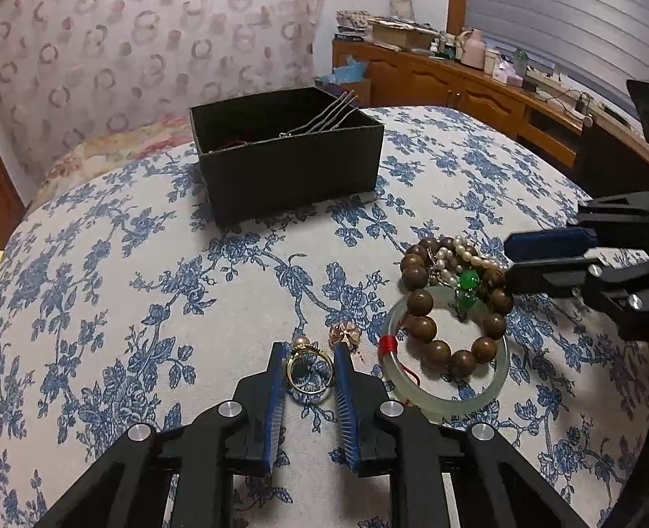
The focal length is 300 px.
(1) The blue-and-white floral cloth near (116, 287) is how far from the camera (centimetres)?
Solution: 16.0 centimetres
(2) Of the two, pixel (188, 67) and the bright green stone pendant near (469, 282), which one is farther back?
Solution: pixel (188, 67)
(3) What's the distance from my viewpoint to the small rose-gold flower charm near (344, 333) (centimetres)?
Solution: 14.1 centimetres
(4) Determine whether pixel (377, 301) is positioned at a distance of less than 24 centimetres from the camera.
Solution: yes
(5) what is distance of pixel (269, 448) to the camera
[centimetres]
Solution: 6.7 centimetres
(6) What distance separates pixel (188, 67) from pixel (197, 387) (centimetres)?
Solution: 205.6 centimetres
